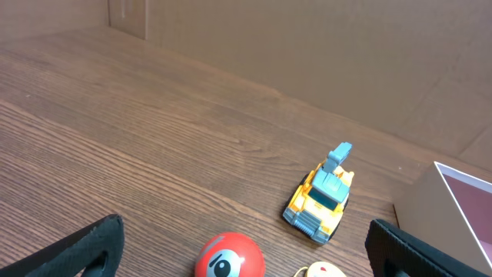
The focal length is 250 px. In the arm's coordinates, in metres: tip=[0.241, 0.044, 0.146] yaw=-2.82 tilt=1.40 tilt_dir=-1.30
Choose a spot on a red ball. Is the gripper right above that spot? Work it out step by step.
Red ball: pixel (231, 256)
Where the gripper would land: below the picture
Offset right in the picture: about 0.017 m
Offset up in the picture: about 0.045 m
Picture right, in the arm's axes = (cos(yaw), sin(yaw)) = (cos(-2.82), sin(-2.82)) = (-0.949, -0.316)
Picture up, in the arm's axes = (-sin(yaw), cos(yaw)) = (0.316, -0.949)
Move = offset right * picture right + offset up * picture up = 0.017 * (-0.949, -0.316) + 0.045 * (0.316, -0.949) = (-0.002, -0.048) m
Target = tip + move = (0.241, 0.044) + (-0.002, -0.048) = (0.239, -0.004) m
Distance to move = sqrt((-0.002)^2 + (-0.048)^2) = 0.048 m
Lined up (within 0.02 m)? 0.048 >= 0.02, so no
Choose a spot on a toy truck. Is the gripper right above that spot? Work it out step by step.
Toy truck: pixel (313, 212)
Where the gripper would land: below the picture
Offset right in the picture: about 0.107 m
Offset up in the picture: about 0.114 m
Picture right, in the arm's axes = (cos(yaw), sin(yaw)) = (cos(-2.82), sin(-2.82)) = (-0.949, -0.316)
Picture up, in the arm's axes = (-sin(yaw), cos(yaw)) = (0.316, -0.949)
Move = offset right * picture right + offset up * picture up = 0.107 * (-0.949, -0.316) + 0.114 * (0.316, -0.949) = (-0.066, -0.142) m
Target = tip + move = (0.241, 0.044) + (-0.066, -0.142) = (0.175, -0.098) m
Distance to move = sqrt((-0.066)^2 + (-0.142)^2) = 0.157 m
Lined up (within 0.02 m)? 0.157 >= 0.02, so no
